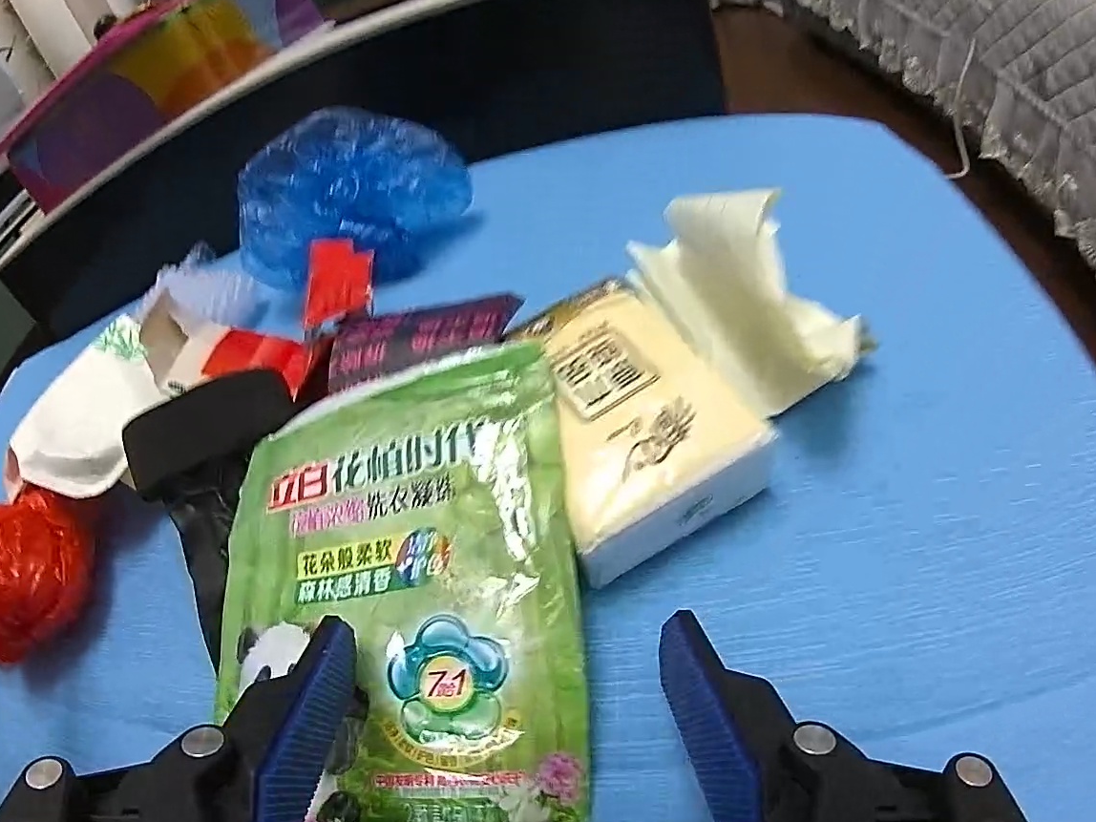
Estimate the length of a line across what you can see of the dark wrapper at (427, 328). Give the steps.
Physical size ≈ 6.0 cm
Opposite edges: (327, 361), (520, 299)
Size in the image = √((520 - 327)² + (361 - 299)²) = 203 px
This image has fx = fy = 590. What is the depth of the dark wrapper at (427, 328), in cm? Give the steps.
Depth = focal length · physical size / size in the image = 590 · 6.0 / 203 = 17.4 cm
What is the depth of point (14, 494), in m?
0.17
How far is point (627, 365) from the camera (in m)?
0.14
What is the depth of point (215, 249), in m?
0.34
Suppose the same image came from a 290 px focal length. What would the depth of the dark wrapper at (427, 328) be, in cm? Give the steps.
Depth = focal length · physical size / size in the image = 290 · 6.0 / 203 = 8.6 cm
